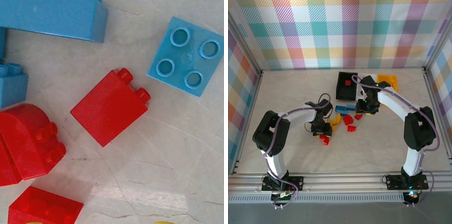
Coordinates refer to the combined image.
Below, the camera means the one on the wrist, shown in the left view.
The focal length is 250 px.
<question>Would you say the light blue square brick seen at (189, 56) is wider than 2 cm? Write 1 for yes and 0 for no.</question>
<answer>1</answer>
<question>Please work out how wide the sloped red brick seen at (34, 139) is.</question>
<answer>~3.6 cm.</answer>
<question>What's the distance to the sloped red brick seen at (34, 139) from the camera position?</question>
<answer>~15.6 cm.</answer>
